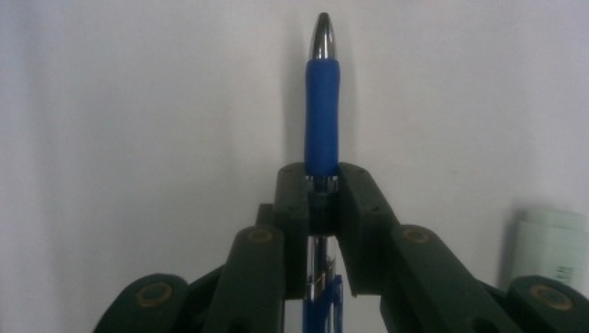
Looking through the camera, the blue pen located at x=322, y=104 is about 8.5cm away.
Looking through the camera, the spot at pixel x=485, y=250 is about 13.2cm away.
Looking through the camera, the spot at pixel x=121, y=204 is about 11.7cm away.
